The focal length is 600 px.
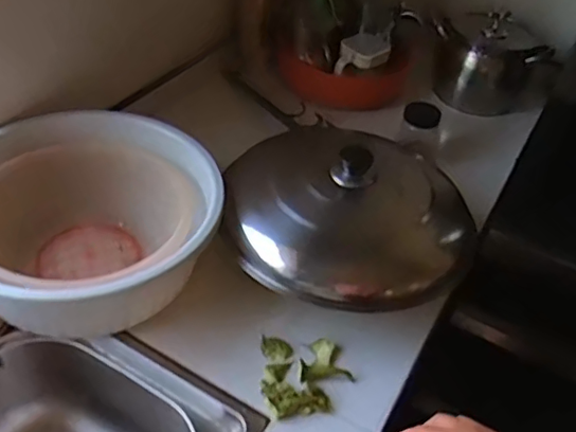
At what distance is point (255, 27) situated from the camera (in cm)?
107.6

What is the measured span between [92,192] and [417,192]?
1.413 ft

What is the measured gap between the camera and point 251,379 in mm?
669

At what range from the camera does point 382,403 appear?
0.653m

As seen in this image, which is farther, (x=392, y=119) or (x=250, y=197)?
(x=392, y=119)

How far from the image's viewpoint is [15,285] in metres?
0.623

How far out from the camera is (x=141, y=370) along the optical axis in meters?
0.689

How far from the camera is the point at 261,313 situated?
2.404 ft

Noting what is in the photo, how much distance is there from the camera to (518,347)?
95.8cm

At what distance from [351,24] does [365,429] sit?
0.770 m

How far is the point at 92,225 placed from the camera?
81.1cm

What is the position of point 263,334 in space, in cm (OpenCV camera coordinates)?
(-3.0, 14.1, 71.5)

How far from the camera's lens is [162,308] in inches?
27.88

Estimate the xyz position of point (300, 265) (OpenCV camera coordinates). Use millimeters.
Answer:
(14, 57, 696)

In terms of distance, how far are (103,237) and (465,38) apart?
74.6 centimetres

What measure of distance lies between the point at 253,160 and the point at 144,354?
277 millimetres

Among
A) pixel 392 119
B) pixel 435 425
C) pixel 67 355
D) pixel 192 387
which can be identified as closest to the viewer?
pixel 435 425

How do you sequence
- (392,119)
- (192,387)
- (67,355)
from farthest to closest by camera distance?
1. (392,119)
2. (67,355)
3. (192,387)

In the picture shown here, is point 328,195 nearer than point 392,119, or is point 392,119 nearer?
point 328,195

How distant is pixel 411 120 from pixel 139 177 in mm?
437

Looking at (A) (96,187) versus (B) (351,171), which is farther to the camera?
(A) (96,187)

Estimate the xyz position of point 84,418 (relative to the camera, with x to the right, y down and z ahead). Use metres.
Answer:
(-0.261, 0.259, 0.766)

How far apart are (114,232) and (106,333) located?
0.170m
